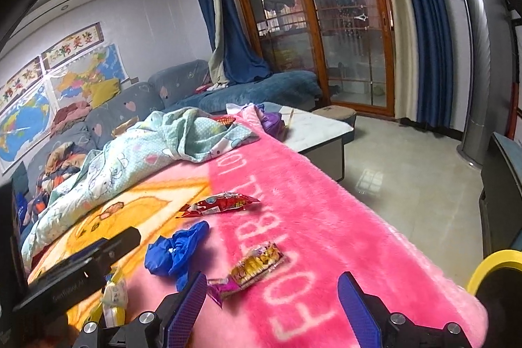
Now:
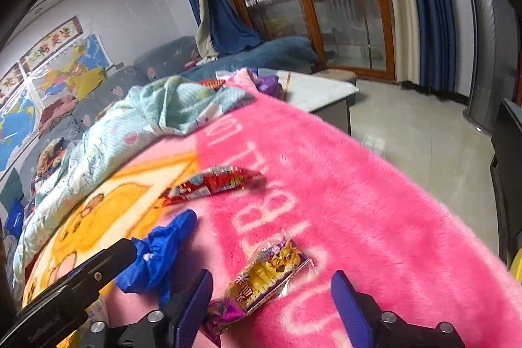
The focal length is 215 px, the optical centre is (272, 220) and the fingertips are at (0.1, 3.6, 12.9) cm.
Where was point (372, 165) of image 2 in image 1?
[338, 197]
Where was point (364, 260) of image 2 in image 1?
[323, 260]
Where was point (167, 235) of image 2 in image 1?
[190, 235]
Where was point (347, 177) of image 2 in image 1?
[319, 206]
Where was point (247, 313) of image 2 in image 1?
[241, 288]
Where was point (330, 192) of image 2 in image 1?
[305, 216]
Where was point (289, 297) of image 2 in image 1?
[270, 280]
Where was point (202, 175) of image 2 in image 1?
[215, 197]
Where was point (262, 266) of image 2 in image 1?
[253, 259]
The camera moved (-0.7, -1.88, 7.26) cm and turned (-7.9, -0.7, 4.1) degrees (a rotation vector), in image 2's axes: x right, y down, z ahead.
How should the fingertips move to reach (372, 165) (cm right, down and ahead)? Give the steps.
In image 1: (338, 197)
Lens distortion: too large to triangulate
Depth by eye ≈ 17.0 cm
Right of the camera ≈ 8.8 cm
Down from the camera ≈ -4.8 cm
From the fingertips = (right, down, depth) − fingertips = (8.8, -4.8, 17.0) − (0.1, 3.6, 12.9) = (8.7, -8.4, 4.1) cm
Between the fingers? no
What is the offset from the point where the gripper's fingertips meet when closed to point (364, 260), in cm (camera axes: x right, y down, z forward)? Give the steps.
In image 1: (323, 260)
Lens distortion: too large to triangulate
Depth by eye ≈ 12.7 cm
Right of the camera ≈ 5.9 cm
Down from the camera ≈ 2.6 cm
From the fingertips = (right, down, depth) − fingertips = (5.9, 2.6, 12.7) − (0.1, 3.6, 12.9) = (5.8, -1.0, -0.2) cm
Between the fingers? no
